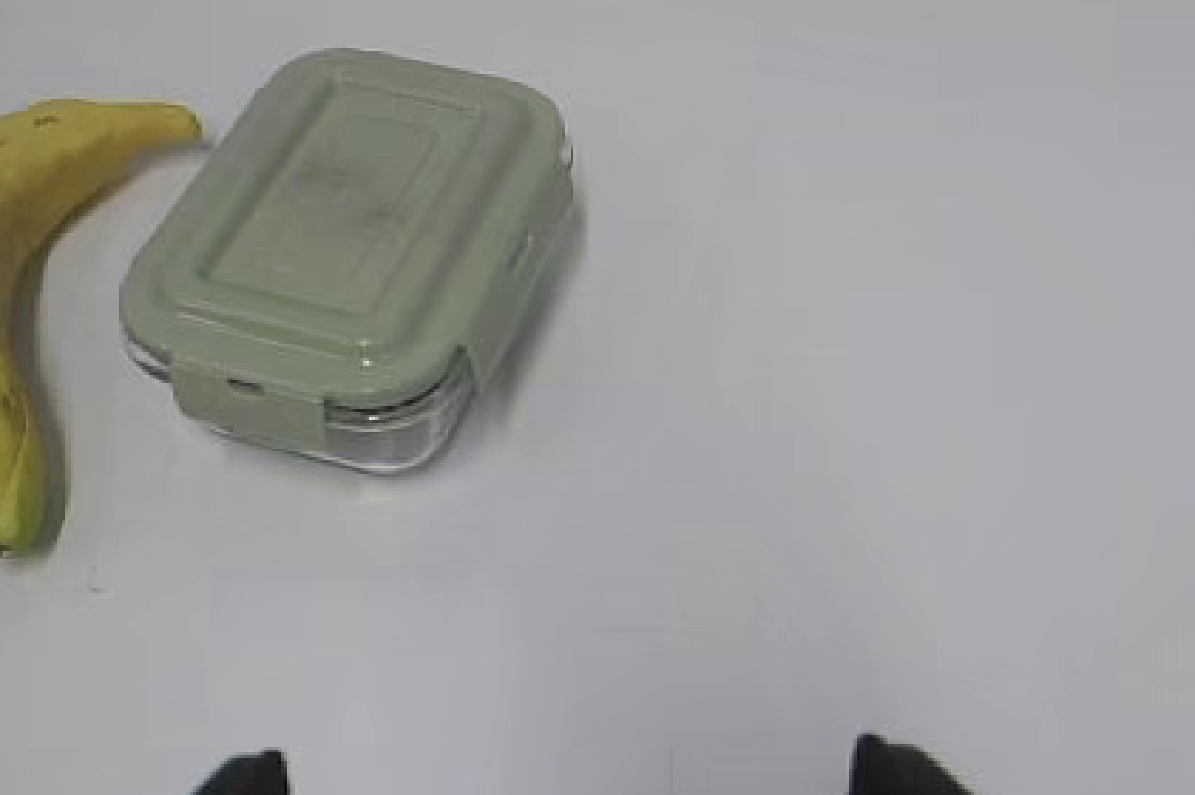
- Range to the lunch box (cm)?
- 40.1cm
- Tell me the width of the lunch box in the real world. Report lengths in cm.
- 11.4cm
